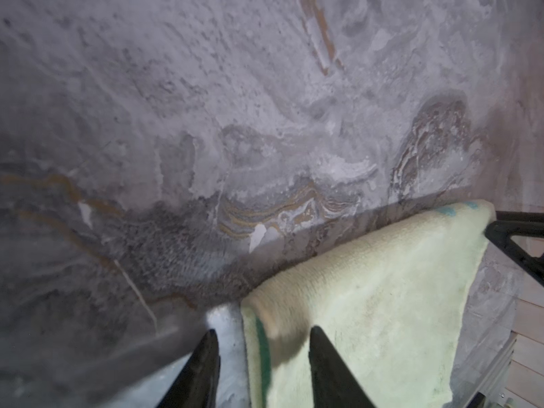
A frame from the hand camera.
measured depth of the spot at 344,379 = 65 mm.
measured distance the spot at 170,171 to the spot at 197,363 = 60 mm.
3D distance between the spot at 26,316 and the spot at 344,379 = 94 mm.
